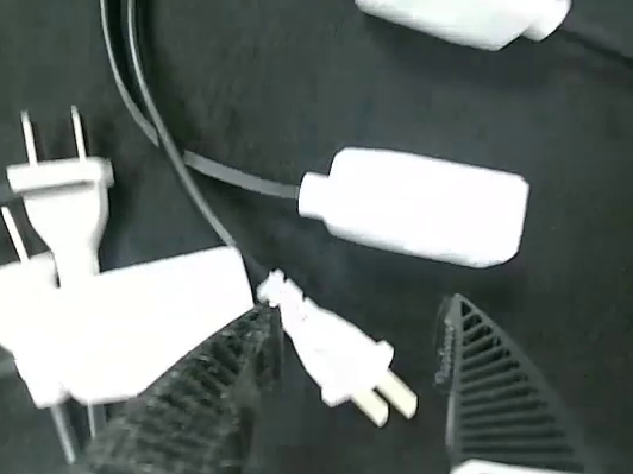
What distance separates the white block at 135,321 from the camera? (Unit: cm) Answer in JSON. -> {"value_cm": 13.2}
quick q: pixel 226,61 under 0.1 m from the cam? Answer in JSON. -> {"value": false}
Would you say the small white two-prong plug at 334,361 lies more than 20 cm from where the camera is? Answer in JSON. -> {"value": false}
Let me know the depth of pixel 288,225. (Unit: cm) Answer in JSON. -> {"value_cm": 15.6}
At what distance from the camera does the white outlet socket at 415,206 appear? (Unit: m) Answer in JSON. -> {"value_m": 0.135}
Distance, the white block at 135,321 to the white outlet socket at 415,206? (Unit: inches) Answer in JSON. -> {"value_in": 2.9}
